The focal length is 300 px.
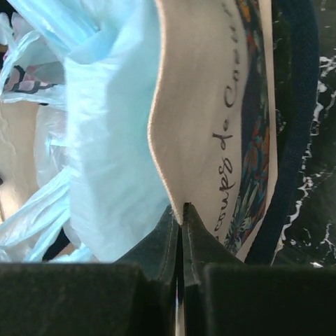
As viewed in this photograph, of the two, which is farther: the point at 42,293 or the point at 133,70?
the point at 133,70

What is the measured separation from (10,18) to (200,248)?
197mm

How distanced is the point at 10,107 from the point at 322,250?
351mm

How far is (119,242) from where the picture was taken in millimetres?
154

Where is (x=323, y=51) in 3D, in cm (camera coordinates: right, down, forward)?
(16.0, -12.0, 30.3)

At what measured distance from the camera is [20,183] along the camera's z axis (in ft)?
0.80

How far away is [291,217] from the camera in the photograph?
14.27 inches

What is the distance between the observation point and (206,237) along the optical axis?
9.8cm

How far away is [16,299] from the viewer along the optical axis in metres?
0.03

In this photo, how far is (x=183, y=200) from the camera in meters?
0.14

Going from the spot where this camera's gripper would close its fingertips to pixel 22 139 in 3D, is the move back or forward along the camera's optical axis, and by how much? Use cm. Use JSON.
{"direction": "forward", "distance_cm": 9.5}

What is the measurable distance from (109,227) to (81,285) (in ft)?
0.41

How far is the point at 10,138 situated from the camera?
0.24 m

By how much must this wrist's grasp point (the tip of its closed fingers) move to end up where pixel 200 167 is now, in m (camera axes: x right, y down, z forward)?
(0.015, -0.019, -0.003)

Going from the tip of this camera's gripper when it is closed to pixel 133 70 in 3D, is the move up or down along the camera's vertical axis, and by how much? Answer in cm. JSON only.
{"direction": "up", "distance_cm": 6.0}

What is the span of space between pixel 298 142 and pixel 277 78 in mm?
75

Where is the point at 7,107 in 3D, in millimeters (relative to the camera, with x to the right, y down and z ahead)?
(-121, -46, 237)

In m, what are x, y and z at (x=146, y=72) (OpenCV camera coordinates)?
(-0.009, -0.040, 0.129)

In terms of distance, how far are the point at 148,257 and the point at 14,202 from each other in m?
0.20

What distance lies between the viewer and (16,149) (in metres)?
0.24

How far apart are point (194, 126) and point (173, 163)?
2.2 cm

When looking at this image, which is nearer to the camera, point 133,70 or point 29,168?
point 133,70

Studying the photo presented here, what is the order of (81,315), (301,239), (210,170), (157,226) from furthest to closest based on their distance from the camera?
(301,239) > (210,170) > (157,226) > (81,315)

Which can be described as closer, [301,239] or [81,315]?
[81,315]

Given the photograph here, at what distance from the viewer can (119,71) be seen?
127 mm

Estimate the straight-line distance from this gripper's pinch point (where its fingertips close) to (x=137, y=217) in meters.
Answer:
0.02

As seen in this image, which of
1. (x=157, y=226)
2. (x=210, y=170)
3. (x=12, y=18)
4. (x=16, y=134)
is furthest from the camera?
(x=16, y=134)
